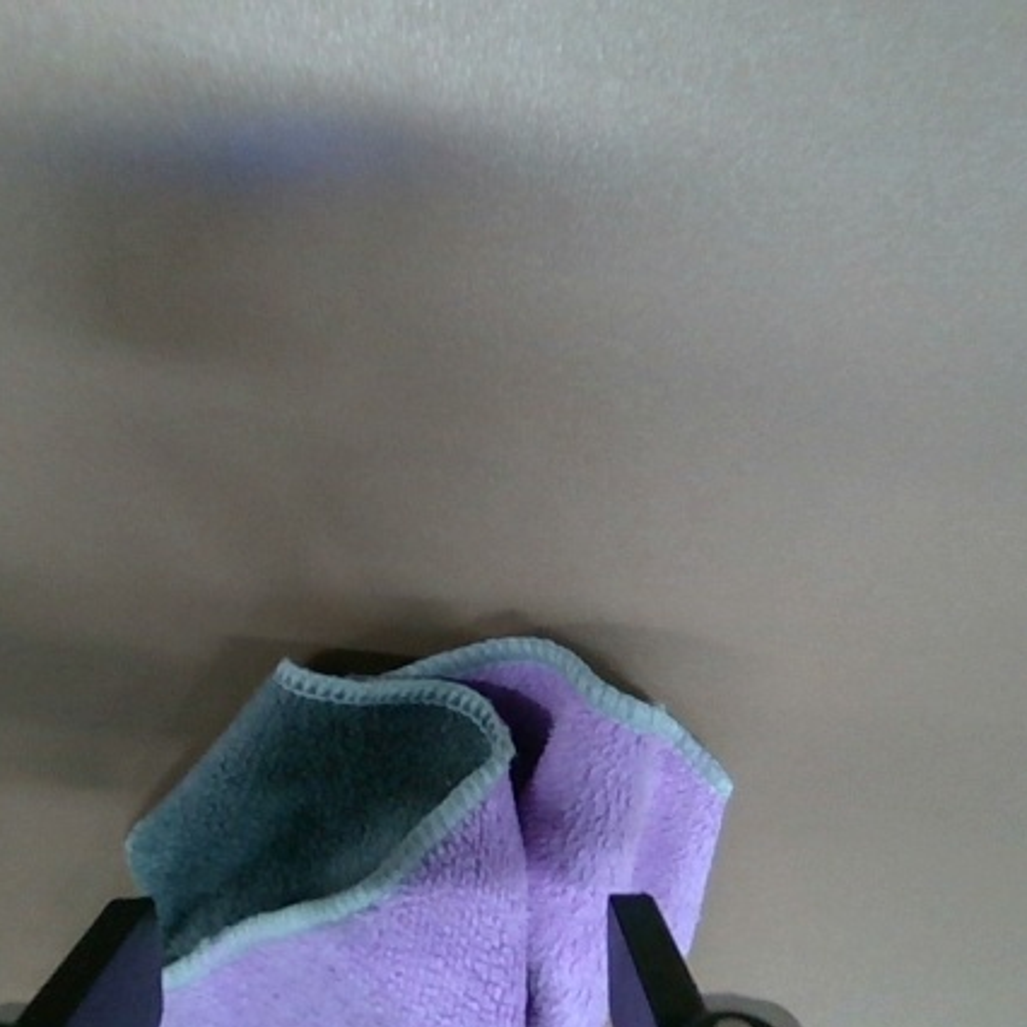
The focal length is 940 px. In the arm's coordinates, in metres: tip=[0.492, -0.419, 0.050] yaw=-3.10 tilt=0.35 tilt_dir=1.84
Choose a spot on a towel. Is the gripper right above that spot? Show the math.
Towel: at (442, 965)
Going straight down, the gripper lands at: (382, 848)
Gap right in the image ~ 0.010 m
Gap up in the image ~ -0.023 m
Image right, in the arm's axes = (cos(yaw), sin(yaw)) = (cos(-3.10), sin(-3.10)) = (-0.999, -0.042)
Image up, in the arm's axes = (-sin(yaw), cos(yaw)) = (0.042, -0.999)
Move = gap right * image right + gap up * image up = 0.010 * (-0.999, -0.042) + (-0.023) * (0.042, -0.999) = (-0.011, 0.023) m
Target = tip + move = (0.492, -0.419) + (-0.011, 0.023) = (0.481, -0.396) m
Length of the move = sqrt((-0.011)**2 + 0.023**2) = 0.025 m
Lined up (within 0.02 m)? 0.025 >= 0.02, so no
